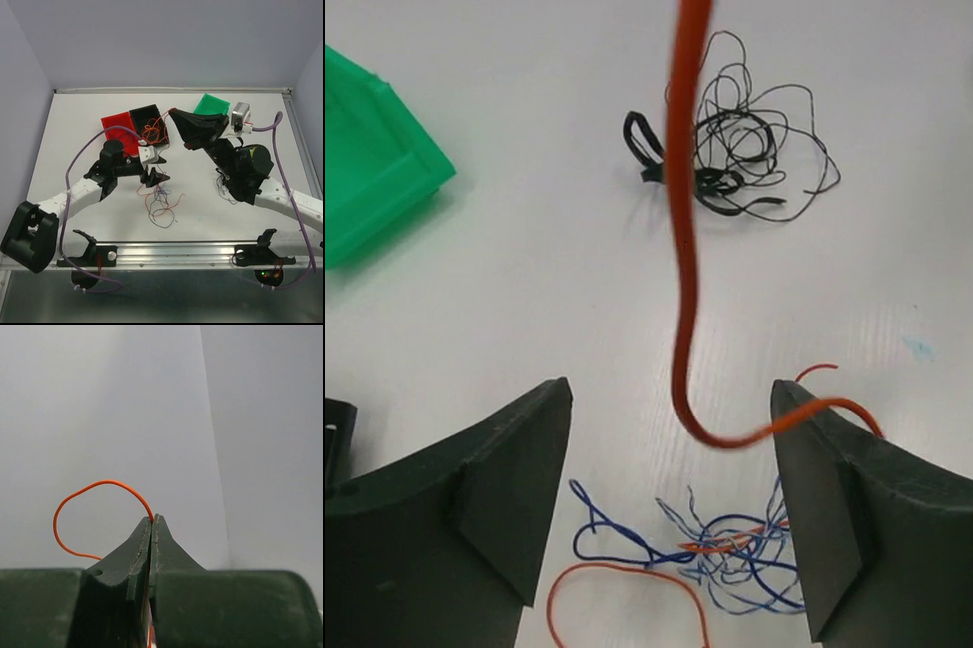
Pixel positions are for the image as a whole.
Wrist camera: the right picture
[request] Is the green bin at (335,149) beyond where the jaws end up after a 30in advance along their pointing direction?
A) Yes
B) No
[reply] B) No
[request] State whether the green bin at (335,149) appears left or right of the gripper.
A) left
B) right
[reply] A) left
